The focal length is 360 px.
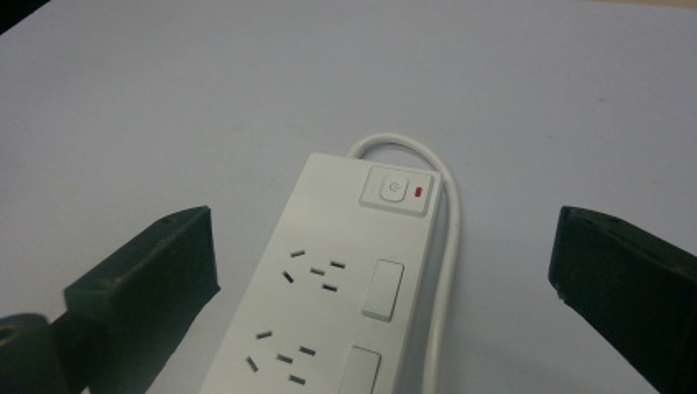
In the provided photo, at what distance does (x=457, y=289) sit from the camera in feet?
0.634

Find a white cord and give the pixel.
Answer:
[447, 247]

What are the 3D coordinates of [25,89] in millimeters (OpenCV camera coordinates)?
(-346, -115, 382)

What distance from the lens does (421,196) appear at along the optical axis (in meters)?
0.199

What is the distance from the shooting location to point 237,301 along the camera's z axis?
210 millimetres

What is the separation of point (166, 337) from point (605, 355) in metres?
0.189

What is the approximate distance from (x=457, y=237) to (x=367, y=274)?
2.31 inches

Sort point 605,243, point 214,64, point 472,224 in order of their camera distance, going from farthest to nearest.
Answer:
point 214,64
point 472,224
point 605,243

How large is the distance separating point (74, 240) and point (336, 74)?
238 millimetres

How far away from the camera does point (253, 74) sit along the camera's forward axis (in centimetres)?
33.0

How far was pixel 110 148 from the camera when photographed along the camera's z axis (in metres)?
0.304

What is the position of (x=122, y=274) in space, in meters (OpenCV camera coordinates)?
(-0.040, 0.014, 0.063)

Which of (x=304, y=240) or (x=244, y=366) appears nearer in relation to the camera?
(x=244, y=366)

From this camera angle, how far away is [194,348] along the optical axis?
0.652 ft

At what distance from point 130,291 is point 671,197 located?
26.3 centimetres

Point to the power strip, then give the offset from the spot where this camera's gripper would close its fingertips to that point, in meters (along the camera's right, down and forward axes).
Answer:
(329, 288), offset (-0.018, 0.040, 0.068)

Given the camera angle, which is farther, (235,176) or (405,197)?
(235,176)

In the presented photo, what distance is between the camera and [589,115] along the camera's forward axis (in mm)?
242

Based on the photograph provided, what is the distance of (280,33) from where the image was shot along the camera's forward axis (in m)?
0.362
